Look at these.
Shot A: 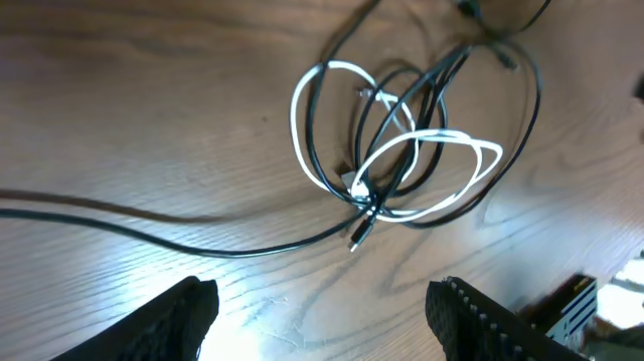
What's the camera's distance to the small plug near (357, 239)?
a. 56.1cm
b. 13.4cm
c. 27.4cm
c
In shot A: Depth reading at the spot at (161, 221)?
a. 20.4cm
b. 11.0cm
a
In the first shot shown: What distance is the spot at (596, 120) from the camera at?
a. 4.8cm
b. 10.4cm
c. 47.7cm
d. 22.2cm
c
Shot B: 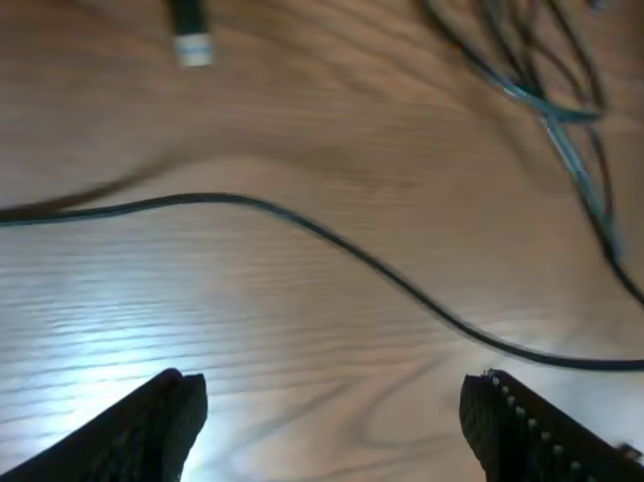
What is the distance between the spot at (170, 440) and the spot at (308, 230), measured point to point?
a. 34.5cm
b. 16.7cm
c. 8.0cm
b
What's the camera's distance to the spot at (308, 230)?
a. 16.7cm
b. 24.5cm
b
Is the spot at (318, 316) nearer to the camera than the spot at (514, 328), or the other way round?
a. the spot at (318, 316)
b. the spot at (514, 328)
a
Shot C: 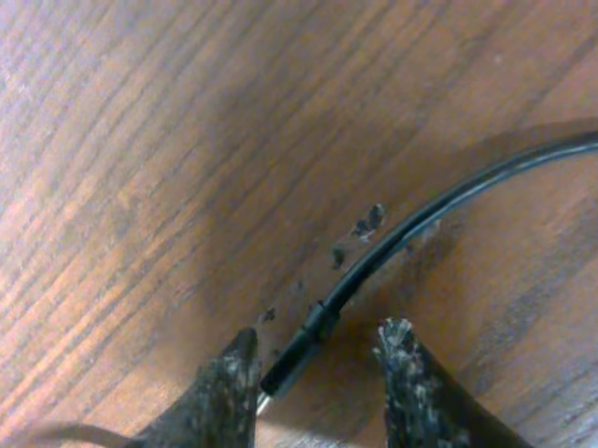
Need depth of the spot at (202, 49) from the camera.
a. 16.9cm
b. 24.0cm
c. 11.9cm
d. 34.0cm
c
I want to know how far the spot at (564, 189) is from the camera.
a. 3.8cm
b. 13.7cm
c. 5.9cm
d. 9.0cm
d
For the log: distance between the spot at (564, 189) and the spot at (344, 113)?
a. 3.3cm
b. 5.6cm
b
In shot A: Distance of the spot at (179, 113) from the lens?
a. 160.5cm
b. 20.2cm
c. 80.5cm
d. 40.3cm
b
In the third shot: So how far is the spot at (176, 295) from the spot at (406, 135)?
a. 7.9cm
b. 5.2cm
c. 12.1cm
a
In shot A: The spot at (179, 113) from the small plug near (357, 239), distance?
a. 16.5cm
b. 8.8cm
a
